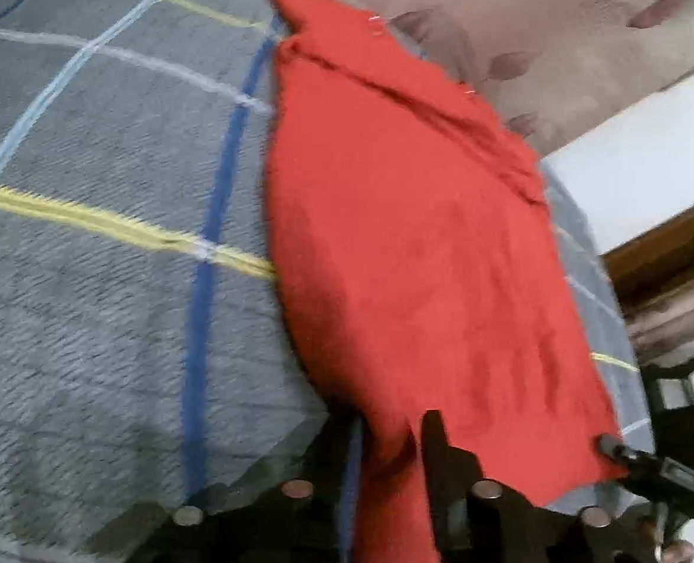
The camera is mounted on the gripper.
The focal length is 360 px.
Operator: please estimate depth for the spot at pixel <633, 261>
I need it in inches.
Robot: 36.2 inches
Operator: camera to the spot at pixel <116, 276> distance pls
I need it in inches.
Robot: 4.1 inches
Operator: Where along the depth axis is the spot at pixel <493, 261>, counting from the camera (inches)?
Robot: 10.3 inches
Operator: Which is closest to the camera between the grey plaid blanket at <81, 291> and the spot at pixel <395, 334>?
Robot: The grey plaid blanket at <81, 291>
